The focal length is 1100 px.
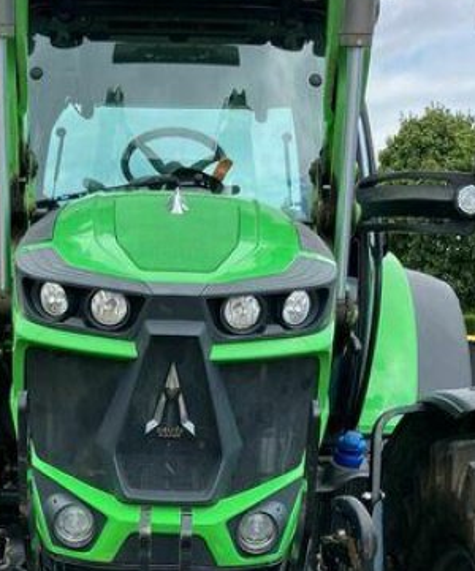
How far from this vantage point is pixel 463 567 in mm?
3239

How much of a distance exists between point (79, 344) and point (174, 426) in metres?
0.30

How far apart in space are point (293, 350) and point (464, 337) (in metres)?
2.44

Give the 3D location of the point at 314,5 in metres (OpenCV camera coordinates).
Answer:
(0.24, -0.90, 3.73)

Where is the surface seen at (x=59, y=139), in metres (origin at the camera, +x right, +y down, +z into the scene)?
(-0.61, -0.49, 3.81)

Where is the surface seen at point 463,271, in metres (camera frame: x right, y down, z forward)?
(7.41, -0.42, 37.19)

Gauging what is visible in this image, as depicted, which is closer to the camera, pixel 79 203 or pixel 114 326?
pixel 114 326

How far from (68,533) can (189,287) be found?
0.68 meters

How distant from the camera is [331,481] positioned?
3.49 m

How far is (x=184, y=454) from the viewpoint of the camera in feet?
8.82

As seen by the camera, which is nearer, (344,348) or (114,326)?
(114,326)

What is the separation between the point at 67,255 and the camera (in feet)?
9.18

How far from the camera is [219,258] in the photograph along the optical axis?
2.78 m

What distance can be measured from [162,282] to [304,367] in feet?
1.41

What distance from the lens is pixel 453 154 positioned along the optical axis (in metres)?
37.4

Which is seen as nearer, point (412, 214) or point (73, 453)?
point (73, 453)

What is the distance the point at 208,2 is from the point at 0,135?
1.05 meters

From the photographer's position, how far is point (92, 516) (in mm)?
2661

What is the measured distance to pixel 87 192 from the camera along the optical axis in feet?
12.2

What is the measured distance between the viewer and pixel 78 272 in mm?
2699

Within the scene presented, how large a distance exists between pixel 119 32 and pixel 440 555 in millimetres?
2020
